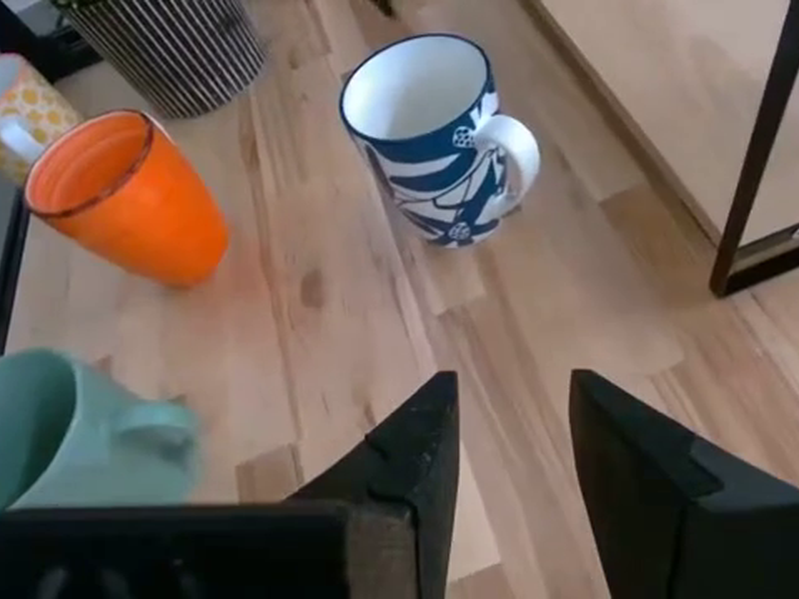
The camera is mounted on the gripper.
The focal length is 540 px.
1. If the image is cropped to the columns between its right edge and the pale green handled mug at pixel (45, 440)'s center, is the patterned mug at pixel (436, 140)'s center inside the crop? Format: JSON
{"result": "yes"}
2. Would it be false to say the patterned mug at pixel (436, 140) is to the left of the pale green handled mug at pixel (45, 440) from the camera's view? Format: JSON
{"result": "yes"}
